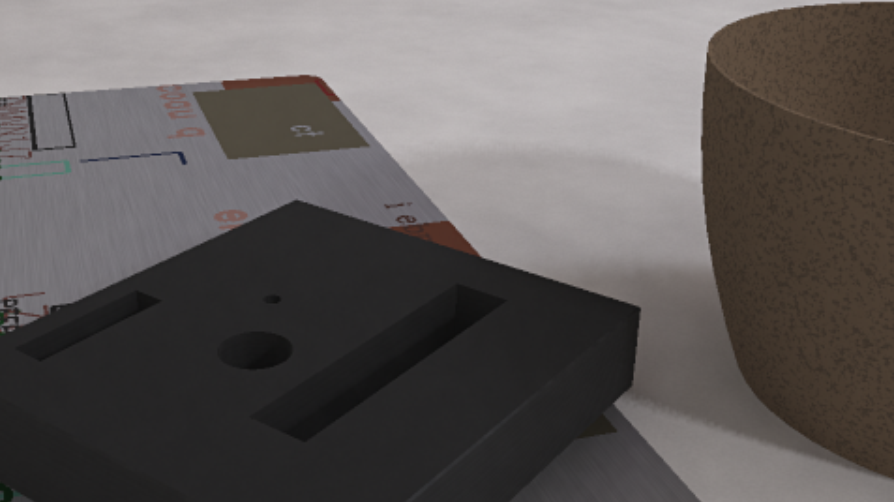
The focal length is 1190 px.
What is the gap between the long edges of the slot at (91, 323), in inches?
0.4
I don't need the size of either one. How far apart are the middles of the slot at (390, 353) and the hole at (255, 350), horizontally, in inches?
1.2
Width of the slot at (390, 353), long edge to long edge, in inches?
0.6
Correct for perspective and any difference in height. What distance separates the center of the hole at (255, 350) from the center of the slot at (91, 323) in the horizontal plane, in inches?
1.6
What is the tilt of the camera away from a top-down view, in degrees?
65
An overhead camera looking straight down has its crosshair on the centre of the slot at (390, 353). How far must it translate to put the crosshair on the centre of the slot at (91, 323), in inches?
2.8
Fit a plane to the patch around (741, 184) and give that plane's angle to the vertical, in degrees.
5
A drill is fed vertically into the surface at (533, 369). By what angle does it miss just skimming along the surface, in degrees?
90
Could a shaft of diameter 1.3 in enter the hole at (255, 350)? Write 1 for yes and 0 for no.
0
